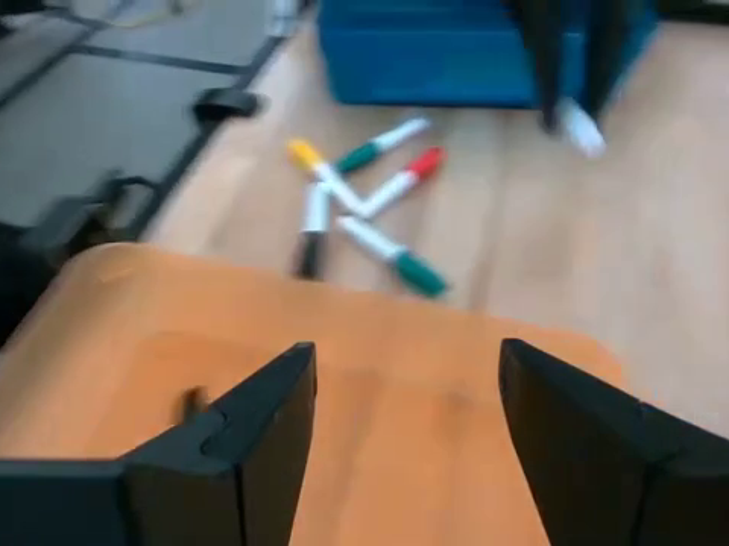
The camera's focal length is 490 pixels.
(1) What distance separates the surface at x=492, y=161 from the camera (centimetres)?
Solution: Estimated at 37.1cm.
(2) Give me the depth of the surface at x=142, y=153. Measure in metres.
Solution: Roughly 1.671m from the viewpoint.
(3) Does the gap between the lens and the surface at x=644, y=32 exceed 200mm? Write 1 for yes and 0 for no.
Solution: 1
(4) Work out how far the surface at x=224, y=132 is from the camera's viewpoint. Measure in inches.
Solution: I'd say 15.9in.
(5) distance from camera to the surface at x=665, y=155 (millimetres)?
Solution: Roughly 369mm.
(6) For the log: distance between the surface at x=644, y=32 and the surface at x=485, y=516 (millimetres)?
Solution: 347mm or so.
